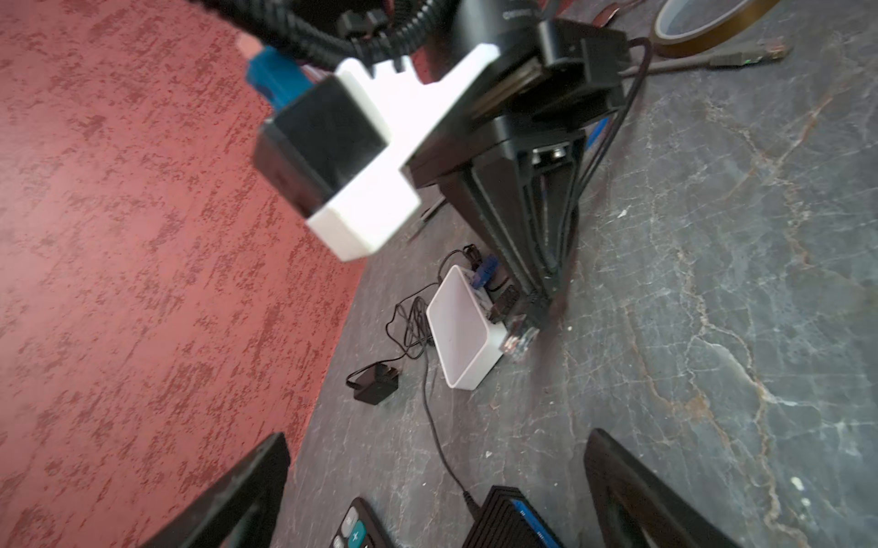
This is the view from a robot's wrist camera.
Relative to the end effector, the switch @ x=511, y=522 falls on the right.
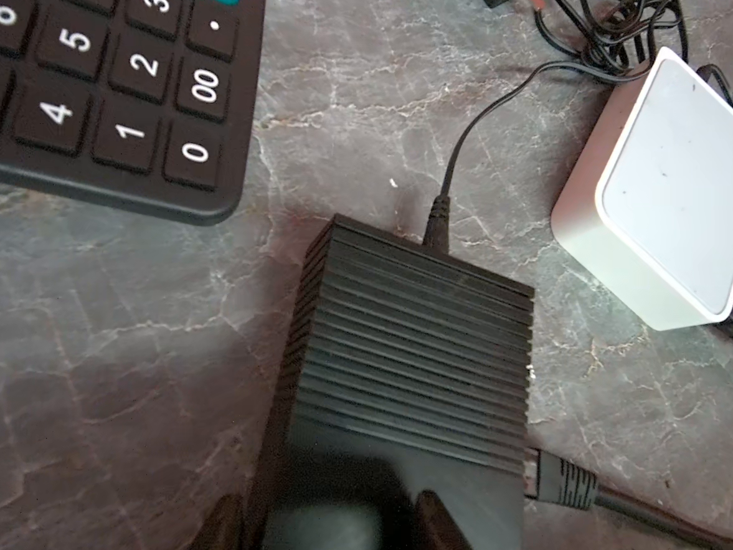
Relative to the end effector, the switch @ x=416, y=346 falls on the right.
